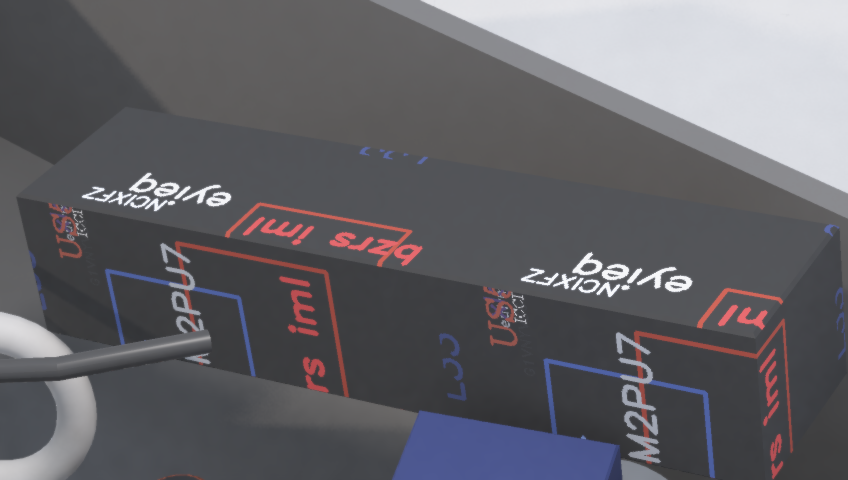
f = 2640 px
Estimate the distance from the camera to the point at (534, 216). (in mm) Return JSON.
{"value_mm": 591}

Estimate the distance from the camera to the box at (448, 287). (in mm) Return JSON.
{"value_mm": 575}

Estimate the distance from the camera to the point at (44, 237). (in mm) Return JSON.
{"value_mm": 632}

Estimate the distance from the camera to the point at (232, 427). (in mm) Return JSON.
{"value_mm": 728}

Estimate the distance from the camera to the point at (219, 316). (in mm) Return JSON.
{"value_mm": 616}

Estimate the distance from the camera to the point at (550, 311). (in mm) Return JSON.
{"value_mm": 564}

